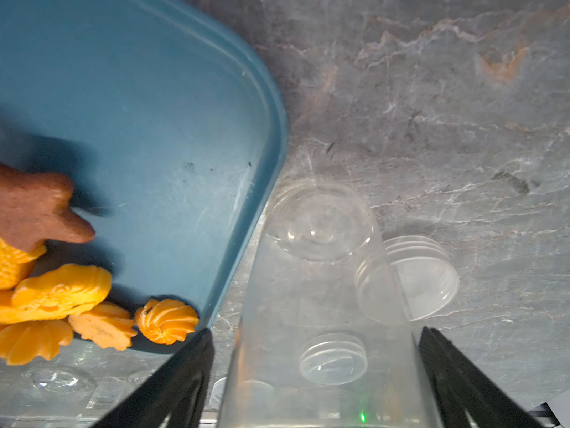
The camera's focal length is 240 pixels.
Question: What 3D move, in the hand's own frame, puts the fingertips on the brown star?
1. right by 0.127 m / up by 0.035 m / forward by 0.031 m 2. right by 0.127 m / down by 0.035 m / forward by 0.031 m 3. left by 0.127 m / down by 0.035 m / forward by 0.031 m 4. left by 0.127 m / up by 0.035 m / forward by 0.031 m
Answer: 4

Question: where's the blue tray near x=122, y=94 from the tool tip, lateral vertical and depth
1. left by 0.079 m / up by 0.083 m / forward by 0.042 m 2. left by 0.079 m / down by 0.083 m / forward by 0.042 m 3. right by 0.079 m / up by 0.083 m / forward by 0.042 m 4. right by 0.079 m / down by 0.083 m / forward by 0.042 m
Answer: 1

